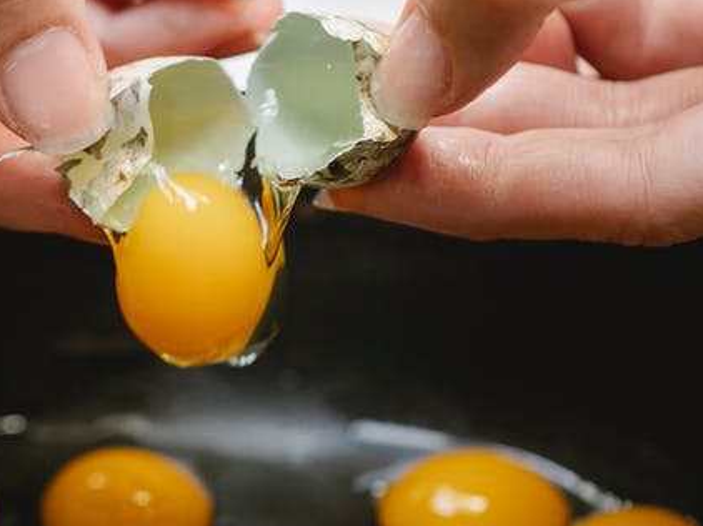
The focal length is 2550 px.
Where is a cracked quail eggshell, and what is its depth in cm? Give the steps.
Pixel: (160, 135)
Edge pixels: (74, 203), (232, 79)
Size in the image = √((232 − 74)² + (203 − 79)²) = 201 px
True size ≈ 2.5 cm
Depth = focal length × true size / size in the image = 2550 × 2.5 / 201 = 31.7 cm
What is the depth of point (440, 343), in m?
0.366
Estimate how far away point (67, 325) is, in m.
0.374
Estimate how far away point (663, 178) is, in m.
0.305
